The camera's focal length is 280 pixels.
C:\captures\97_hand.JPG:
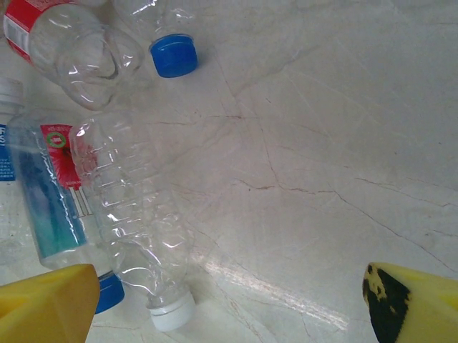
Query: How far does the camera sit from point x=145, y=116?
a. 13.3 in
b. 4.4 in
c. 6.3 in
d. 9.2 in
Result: d
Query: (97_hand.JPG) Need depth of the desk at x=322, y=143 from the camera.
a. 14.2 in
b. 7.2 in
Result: b
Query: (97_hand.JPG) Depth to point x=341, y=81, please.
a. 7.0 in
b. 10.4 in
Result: a
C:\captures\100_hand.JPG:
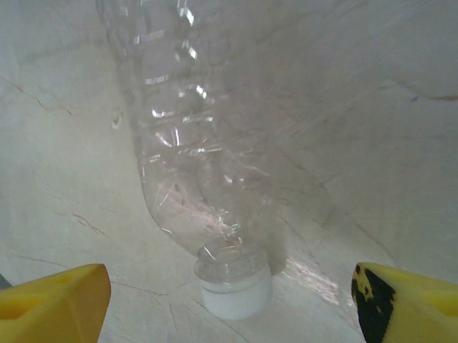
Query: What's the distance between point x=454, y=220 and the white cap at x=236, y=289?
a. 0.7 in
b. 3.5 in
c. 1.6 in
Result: b
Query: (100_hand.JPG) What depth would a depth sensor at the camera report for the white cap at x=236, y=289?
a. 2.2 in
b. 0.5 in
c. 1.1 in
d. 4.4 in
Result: d
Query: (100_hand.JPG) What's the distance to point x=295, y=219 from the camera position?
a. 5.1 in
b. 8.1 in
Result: a
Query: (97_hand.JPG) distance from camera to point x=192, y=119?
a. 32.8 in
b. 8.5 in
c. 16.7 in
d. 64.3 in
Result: b
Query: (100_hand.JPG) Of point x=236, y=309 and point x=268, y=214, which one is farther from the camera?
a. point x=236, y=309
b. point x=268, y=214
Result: b
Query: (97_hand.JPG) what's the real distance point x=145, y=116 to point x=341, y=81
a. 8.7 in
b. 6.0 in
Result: b
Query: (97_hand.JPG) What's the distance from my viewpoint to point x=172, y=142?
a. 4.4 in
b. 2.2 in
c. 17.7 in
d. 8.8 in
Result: d
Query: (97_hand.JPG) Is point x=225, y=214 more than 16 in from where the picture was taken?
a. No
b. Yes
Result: a
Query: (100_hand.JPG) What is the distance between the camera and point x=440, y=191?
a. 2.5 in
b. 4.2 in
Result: b
